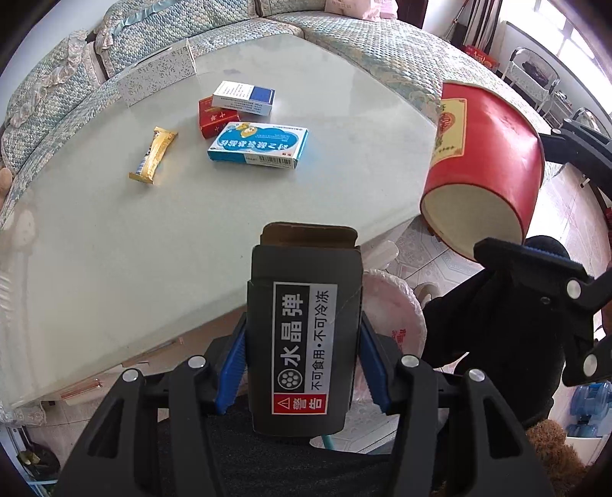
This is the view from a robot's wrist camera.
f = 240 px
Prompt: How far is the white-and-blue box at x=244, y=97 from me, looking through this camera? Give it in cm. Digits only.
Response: 25.9

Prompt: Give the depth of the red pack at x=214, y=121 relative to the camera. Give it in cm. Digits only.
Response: 26.5

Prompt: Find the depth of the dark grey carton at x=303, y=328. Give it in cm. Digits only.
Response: 10.0

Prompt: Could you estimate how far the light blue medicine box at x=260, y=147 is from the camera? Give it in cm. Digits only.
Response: 24.2

